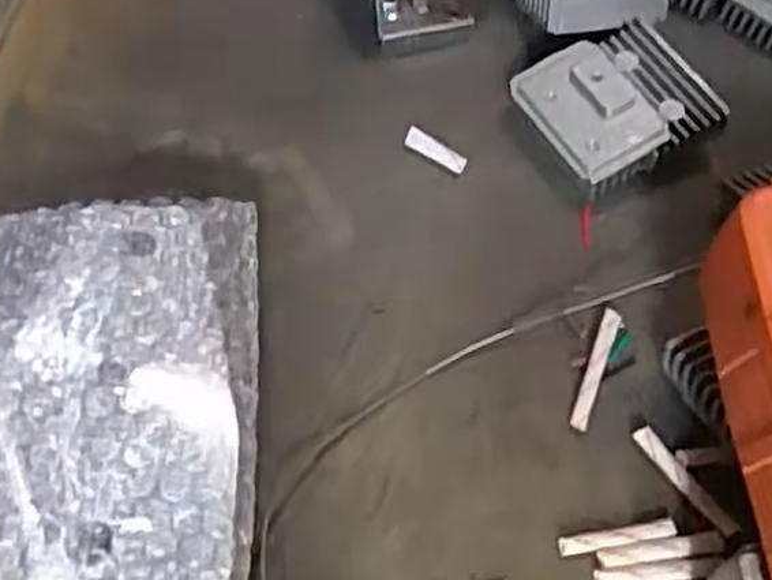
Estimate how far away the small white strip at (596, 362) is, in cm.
27.5
